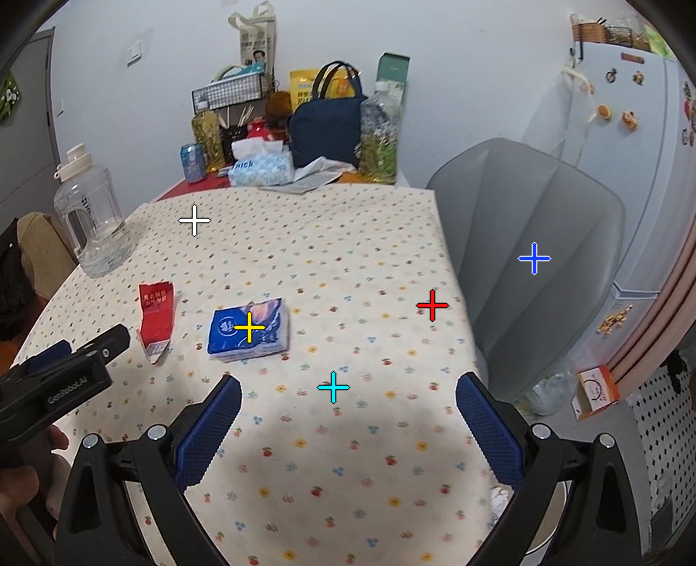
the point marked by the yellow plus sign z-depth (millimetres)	233
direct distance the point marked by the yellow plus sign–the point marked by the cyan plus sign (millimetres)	92
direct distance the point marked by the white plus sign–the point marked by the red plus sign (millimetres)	434
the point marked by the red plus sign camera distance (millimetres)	284
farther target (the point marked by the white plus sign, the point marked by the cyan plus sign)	point marked by the white plus sign
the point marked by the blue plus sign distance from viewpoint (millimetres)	451
